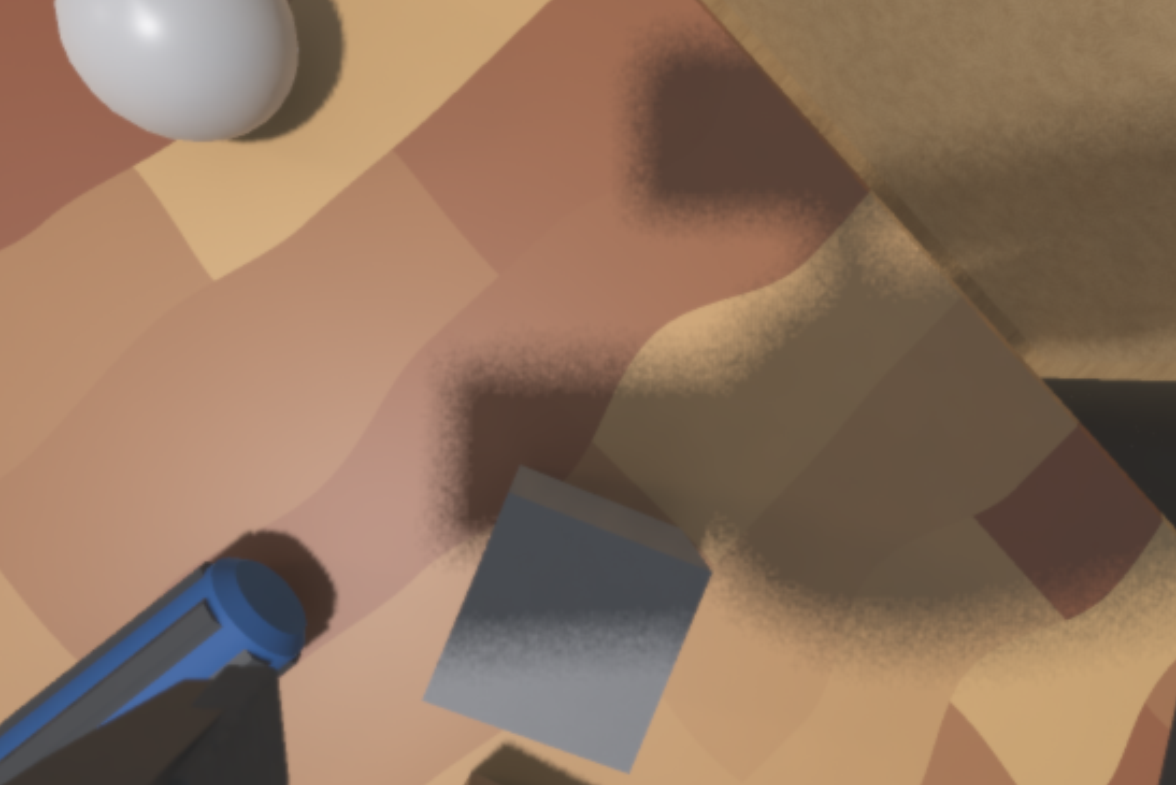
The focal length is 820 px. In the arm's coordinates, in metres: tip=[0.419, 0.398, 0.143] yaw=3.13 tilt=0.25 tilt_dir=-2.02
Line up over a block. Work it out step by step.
Block: at (570, 622)
Spot straight below the gripper: (665, 598)
Error right in the picture ≈ -0.018 m
Error up in the picture ≈ -0.004 m
Picture right, in the arm's axes = (cos(yaw), sin(yaw)) = (cos(3.13), sin(3.13)) = (-1.000, 0.012)
Picture up, in the arm's axes = (-sin(yaw), cos(yaw)) = (-0.012, -1.000)
Move = error right × picture right + error up × picture up = -0.018 × (-1.000, 0.012) + (-0.004) × (-0.012, -1.000) = (0.018, 0.004) m
Target = tip + move = (0.419, 0.398) + (0.018, 0.004) = (0.437, 0.402) m
Length of the move = √(0.018² + 0.004²) = 0.018 m
Already lined up (within 0.02 m)? 0.018 < 0.02, so yes
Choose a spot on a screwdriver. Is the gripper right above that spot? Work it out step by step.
Screwdriver: at (151, 659)
Spot straight below the gripper: (665, 598)
Error right in the picture ≈ -0.096 m
Error up in the picture ≈ -0.015 m
Picture right, in the arm's axes = (cos(yaw), sin(yaw)) = (cos(3.13), sin(3.13)) = (-1.000, 0.012)
Picture up, in the arm's axes = (-sin(yaw), cos(yaw)) = (-0.012, -1.000)
Move = error right × picture right + error up × picture up = -0.096 × (-1.000, 0.012) + (-0.015) × (-0.012, -1.000) = (0.096, 0.014) m
Target = tip + move = (0.419, 0.398) + (0.096, 0.014) = (0.515, 0.412) m
Length of the move = √(0.096² + 0.014²) = 0.097 m
Lined up (within 0.02 m)? 0.097 ≥ 0.02, so no
